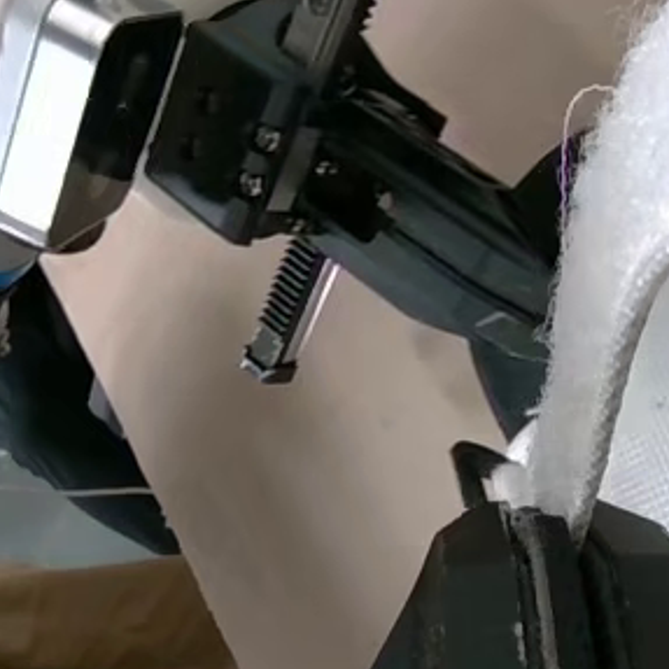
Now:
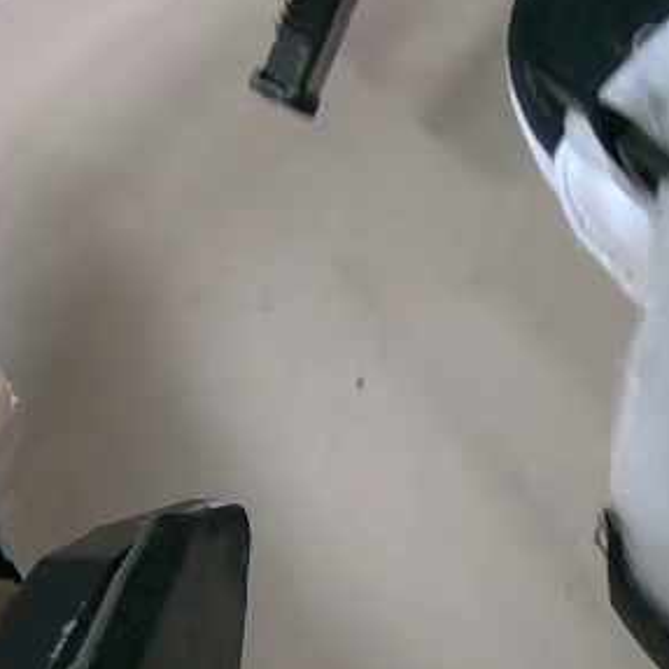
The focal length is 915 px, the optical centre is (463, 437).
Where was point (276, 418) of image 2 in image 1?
[370, 551]
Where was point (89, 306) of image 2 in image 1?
[228, 428]
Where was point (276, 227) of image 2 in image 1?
[357, 372]
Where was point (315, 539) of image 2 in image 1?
hidden
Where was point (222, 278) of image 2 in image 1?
[322, 416]
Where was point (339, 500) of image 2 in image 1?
hidden
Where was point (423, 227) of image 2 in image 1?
[465, 389]
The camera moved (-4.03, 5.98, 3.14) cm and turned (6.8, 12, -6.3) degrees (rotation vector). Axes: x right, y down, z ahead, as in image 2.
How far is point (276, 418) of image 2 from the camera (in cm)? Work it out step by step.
Same point in image 1: (370, 551)
Lens distortion: small
Corrected for the turn = (370, 551) rotated by (-6.8, -12, 6.3) degrees = (146, 649)
Shift in y = 649 - 418 = 231 px
Pixels from centre = 649 - 437 = 212 px
Depth = (focal length * move down - pixels from centre * move ahead) / shift = (915 * 5.98 - 212 * 3.14) / 231 = (5471.7 - 665.68) / 231 = 4806.02 / 231 = 20.8 cm
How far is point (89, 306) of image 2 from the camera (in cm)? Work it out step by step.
Same point in image 1: (228, 428)
Lens distortion: small
Corrected for the turn = (228, 428) rotated by (-6.8, -12, 6.3) degrees = (4, 502)
Shift in y = 502 - 306 = 196 px
Pixels from centre = 502 - 437 = 65 px
Depth = (focal length * move down - pixels from centre * move ahead) / shift = (915 * 5.98 - 65 * 3.14) / 196 = (5471.7 - 204.1) / 196 = 5267.6 / 196 = 26.9 cm
